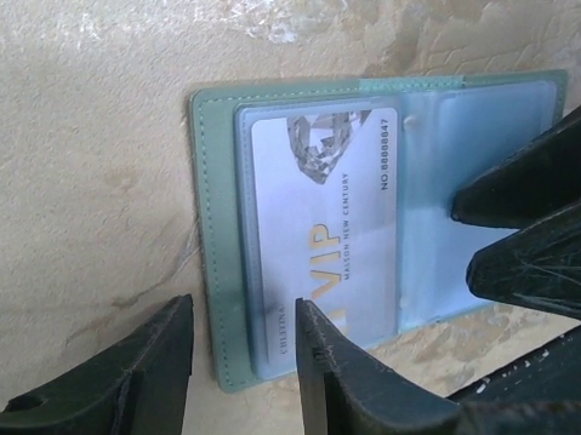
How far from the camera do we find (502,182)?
17.5cm

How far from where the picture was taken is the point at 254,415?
180mm

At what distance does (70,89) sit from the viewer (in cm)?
12.4

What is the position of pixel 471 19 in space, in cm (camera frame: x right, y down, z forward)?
(6.8, -7.4, 18.1)

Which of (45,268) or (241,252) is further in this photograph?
(241,252)

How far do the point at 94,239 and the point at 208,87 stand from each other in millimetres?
56

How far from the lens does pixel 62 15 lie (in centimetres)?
12.0

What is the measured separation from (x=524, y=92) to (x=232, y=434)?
174 millimetres

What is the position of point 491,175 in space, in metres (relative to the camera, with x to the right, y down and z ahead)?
(0.073, -0.015, 0.176)

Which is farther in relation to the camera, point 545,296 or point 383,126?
point 383,126

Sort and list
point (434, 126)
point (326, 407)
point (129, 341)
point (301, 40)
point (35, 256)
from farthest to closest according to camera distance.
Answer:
point (434, 126) → point (301, 40) → point (35, 256) → point (129, 341) → point (326, 407)

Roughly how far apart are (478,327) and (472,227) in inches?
2.38

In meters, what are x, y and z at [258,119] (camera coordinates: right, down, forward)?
(-0.010, -0.030, 0.144)

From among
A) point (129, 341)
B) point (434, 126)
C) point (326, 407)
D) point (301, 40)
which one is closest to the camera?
point (326, 407)

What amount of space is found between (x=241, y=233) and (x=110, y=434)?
95 mm

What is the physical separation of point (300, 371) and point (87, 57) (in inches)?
3.99

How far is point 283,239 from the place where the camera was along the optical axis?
0.515ft

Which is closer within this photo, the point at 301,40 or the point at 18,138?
the point at 18,138

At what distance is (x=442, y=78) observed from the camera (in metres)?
0.18

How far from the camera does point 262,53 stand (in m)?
0.15

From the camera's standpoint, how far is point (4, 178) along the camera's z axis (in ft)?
0.40

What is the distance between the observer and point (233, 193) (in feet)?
0.49

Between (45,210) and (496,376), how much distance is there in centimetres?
22.6
